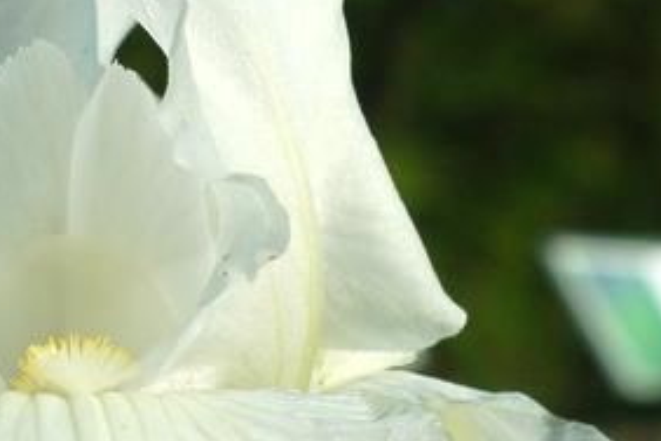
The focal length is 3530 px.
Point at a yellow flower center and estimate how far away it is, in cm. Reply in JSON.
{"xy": [71, 364], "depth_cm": 38.7}
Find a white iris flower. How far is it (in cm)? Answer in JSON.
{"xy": [38, 411], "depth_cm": 37.5}
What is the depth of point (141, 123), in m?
0.398
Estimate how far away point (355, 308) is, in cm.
41.6
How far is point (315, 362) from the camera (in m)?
0.413
